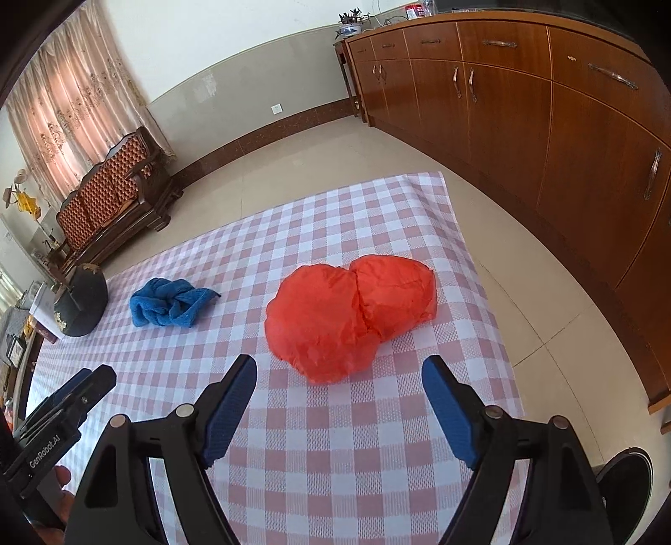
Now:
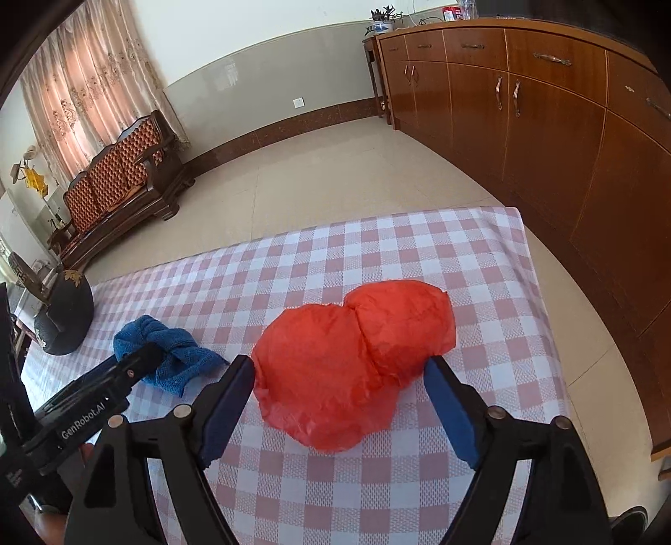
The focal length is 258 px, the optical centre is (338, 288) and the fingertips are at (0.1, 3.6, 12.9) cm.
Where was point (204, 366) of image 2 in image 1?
[206, 299]
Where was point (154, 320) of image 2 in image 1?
[162, 279]
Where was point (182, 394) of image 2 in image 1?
[189, 322]
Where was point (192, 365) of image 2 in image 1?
[195, 301]
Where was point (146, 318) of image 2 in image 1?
[155, 279]
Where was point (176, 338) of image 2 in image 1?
[179, 286]
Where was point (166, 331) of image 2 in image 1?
[170, 283]
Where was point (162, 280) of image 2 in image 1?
[170, 258]
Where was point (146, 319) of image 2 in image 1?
[155, 280]
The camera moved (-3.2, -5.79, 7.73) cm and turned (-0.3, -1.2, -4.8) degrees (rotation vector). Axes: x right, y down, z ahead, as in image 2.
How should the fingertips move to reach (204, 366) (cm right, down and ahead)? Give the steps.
Match in image 1: (206, 299)
Lens distortion: too large to triangulate
Depth: about 15.3 cm
Right of the camera: about -9.1 cm
Down from the camera: about 5.3 cm
From the fingertips = (right, down, depth) - fingertips = (-9.1, 5.3, 15.3) - (0.1, 3.6, 12.9) = (-9.2, 1.7, 2.4) cm
Between the fingers? no
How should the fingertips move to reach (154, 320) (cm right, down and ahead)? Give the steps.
Match in image 1: (162, 279)
Lens distortion: too large to triangulate
Depth: about 18.0 cm
Right of the camera: about -15.8 cm
Down from the camera: about 2.7 cm
From the fingertips = (right, down, depth) - fingertips = (-15.8, 2.7, 18.0) - (0.1, 3.6, 12.9) = (-15.9, -0.9, 5.1) cm
Between the fingers? no
